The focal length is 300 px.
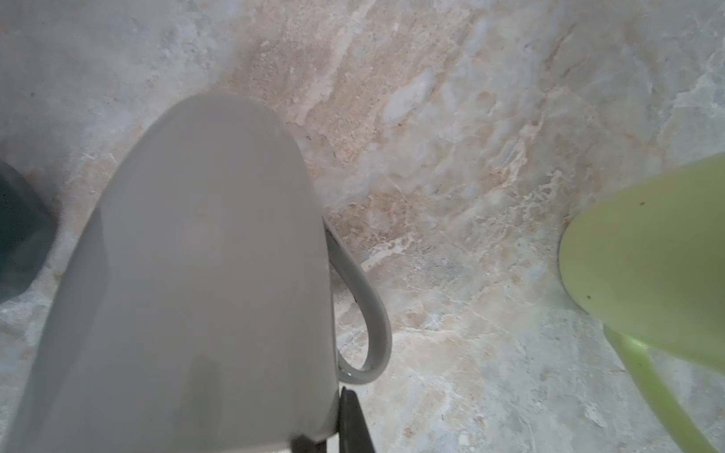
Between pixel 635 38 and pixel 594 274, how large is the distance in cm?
13.9

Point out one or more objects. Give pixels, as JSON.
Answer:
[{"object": "tilted grey mug", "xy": [200, 275]}, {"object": "handle", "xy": [372, 321]}]

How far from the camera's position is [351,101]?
0.533 ft

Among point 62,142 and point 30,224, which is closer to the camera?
point 30,224

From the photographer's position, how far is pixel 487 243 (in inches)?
6.66

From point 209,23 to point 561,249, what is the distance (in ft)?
0.715

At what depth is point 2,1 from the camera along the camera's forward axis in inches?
5.37

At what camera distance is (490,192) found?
0.172 metres

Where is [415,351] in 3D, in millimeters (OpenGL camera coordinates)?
(27, -62, -158)

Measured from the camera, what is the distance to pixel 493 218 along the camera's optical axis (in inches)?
6.73

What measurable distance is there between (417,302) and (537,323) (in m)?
0.068

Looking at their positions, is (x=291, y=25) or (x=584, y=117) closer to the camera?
(x=291, y=25)

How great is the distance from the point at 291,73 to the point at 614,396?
0.241 metres

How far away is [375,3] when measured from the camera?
169 mm

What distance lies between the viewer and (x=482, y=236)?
0.555ft

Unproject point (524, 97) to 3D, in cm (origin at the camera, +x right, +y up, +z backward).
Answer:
(8.9, 6.6, -17.9)

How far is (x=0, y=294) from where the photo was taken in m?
0.109
